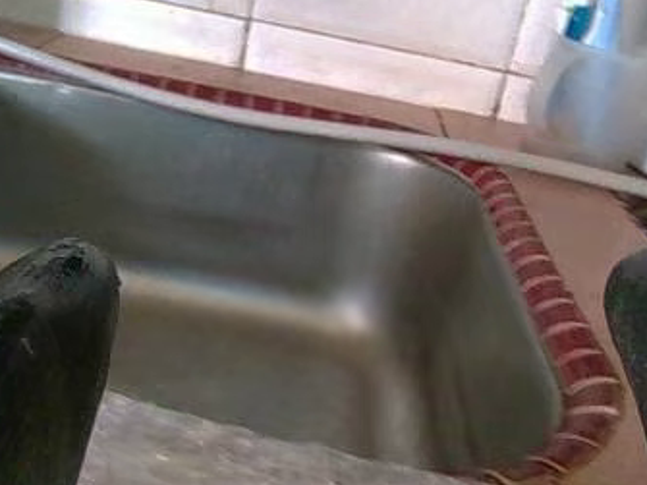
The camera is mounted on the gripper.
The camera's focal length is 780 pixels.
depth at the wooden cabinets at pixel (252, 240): Not in the image
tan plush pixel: Not in this picture
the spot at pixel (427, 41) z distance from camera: 0.567 m
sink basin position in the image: (161, 230)
